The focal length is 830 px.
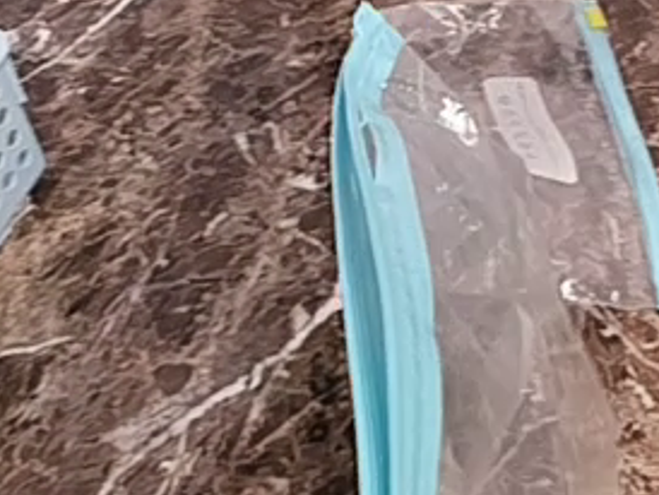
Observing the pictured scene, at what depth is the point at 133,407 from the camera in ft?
1.102

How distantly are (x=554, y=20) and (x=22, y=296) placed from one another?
30.7cm

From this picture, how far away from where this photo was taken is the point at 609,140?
1.236 feet

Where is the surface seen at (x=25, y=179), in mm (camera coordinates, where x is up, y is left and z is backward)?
(37, 156, -405)

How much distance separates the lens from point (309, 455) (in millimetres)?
315

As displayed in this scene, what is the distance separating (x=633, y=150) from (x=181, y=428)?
0.800 ft

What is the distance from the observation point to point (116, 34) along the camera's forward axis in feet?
1.586

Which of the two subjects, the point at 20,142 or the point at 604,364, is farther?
the point at 20,142

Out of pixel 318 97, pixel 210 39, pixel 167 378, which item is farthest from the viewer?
pixel 210 39

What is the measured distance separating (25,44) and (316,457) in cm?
33.7

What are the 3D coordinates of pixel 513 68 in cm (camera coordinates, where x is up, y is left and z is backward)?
(9.2, -9.3, -41.0)

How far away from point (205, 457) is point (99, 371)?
6.6 centimetres

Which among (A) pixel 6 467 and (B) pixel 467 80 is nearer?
(A) pixel 6 467

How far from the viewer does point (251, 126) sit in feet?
1.383

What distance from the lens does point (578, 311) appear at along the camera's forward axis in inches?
13.24

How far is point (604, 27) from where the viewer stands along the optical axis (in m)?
0.423

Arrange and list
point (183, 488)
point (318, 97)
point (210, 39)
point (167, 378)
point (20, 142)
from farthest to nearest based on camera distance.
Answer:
point (210, 39)
point (318, 97)
point (20, 142)
point (167, 378)
point (183, 488)

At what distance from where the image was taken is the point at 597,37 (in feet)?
1.375

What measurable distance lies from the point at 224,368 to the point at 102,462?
6.5cm

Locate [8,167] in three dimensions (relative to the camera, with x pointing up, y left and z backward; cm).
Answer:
(4.2, 15.9, -38.8)

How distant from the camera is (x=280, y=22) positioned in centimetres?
46.8

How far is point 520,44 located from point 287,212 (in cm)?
15.3

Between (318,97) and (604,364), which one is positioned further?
(318,97)
